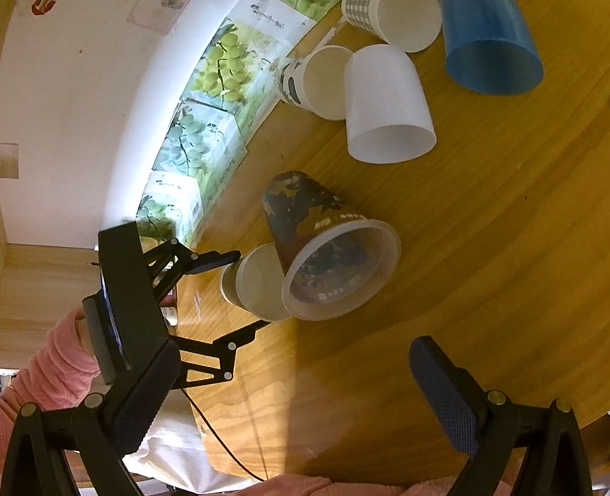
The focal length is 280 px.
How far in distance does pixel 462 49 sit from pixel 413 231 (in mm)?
138

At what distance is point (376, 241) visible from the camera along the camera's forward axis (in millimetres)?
194

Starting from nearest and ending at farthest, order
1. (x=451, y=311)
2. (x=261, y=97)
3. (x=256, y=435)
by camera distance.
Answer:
(x=451, y=311) → (x=256, y=435) → (x=261, y=97)

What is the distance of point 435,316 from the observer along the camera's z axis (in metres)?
0.179

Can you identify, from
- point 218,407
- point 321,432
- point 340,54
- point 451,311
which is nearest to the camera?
point 451,311

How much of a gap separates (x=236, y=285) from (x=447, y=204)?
0.191m

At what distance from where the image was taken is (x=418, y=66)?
19.4cm

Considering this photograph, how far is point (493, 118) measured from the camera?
0.151m

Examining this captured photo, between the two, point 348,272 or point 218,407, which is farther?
point 218,407

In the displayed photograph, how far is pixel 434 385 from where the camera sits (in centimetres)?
8.5

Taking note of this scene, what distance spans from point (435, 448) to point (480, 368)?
0.077m

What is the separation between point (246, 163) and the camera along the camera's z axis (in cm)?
37.6

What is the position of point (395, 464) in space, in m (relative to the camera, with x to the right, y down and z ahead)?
(0.082, 0.186, 0.176)

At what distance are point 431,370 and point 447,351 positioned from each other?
0.329 ft

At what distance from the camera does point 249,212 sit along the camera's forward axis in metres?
0.360

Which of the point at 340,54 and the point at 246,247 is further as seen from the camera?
the point at 246,247

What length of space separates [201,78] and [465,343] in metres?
0.460

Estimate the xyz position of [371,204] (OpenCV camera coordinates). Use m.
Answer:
(0.056, -0.037, 0.228)

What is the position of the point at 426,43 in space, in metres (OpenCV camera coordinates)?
(0.113, -0.189, 0.184)

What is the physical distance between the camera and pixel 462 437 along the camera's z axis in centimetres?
6.1

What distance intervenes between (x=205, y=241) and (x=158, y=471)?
1.879 ft

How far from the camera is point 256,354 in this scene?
32.6 centimetres

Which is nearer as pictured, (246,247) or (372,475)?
(372,475)
